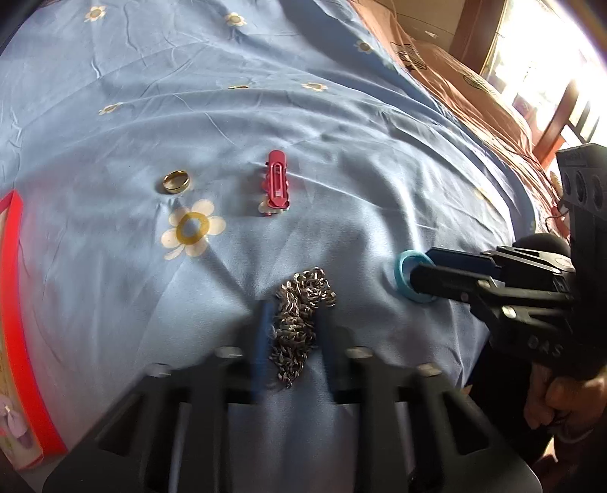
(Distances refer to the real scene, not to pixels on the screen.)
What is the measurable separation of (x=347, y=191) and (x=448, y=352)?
0.449 feet

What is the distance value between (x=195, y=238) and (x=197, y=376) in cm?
9.8

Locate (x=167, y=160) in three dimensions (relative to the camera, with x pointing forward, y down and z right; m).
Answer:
(0.181, -0.082, -0.114)

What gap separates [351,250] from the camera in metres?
0.143

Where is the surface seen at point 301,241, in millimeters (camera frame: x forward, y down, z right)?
(147, -5, 5)

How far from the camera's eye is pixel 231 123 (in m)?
0.210

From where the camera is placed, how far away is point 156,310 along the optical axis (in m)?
0.111

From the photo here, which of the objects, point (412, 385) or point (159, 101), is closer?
point (412, 385)

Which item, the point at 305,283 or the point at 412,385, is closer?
the point at 412,385

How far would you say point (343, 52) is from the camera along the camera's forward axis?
41.0 cm

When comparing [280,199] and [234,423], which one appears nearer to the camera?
[234,423]

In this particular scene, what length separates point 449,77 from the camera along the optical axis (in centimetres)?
63.4

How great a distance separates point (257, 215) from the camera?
0.515ft

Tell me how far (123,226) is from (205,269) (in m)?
0.081

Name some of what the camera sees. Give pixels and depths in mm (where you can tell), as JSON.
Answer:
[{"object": "gold ring", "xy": [176, 181]}, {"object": "silver chain", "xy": [299, 314]}, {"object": "brown blanket", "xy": [474, 87]}, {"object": "pink hair clip", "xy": [276, 183], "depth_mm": 166}]

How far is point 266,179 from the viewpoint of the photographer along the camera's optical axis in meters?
0.171

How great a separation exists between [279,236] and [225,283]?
0.149ft

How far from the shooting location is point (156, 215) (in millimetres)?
150
